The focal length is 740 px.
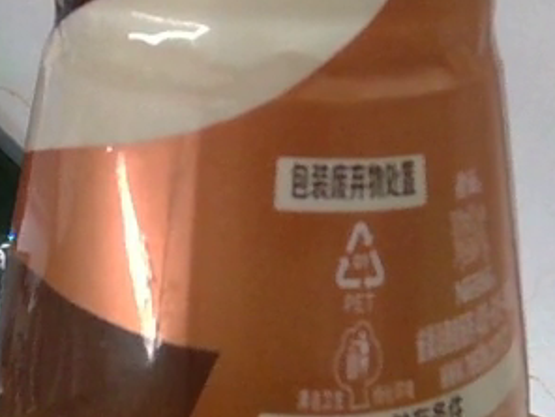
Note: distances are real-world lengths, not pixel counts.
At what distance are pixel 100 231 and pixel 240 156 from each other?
1.3 centimetres

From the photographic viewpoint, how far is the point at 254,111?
5.1 centimetres

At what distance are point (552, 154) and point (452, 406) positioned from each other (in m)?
0.23

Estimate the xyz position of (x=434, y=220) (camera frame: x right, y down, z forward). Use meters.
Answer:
(0.012, 0.001, 0.056)

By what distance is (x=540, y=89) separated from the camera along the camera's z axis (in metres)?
0.27

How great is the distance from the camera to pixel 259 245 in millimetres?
52

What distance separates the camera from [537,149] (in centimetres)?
26.6

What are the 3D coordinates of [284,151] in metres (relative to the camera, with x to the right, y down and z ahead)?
(0.000, -0.004, 0.052)

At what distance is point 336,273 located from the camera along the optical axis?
5.3 cm

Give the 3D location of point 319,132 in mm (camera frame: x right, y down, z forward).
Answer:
(3, -5, 52)

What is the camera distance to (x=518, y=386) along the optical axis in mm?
67

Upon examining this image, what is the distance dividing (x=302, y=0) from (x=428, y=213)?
0.059ft

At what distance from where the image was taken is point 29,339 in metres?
0.06

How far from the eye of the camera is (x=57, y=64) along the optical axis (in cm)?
6.0

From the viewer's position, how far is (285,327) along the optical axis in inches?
2.07

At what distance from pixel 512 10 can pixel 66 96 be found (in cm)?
24.1

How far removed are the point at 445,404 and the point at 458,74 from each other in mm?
25

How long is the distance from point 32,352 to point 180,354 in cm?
1.5
